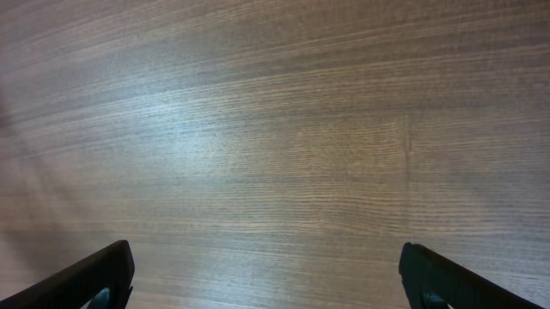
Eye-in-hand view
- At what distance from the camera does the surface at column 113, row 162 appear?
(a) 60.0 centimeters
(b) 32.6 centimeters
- b
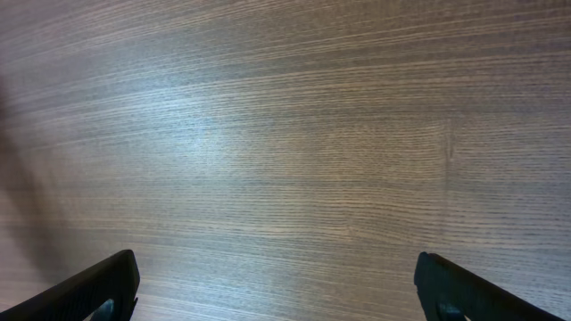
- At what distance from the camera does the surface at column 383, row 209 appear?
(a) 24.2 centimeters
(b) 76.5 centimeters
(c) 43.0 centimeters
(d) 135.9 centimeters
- a
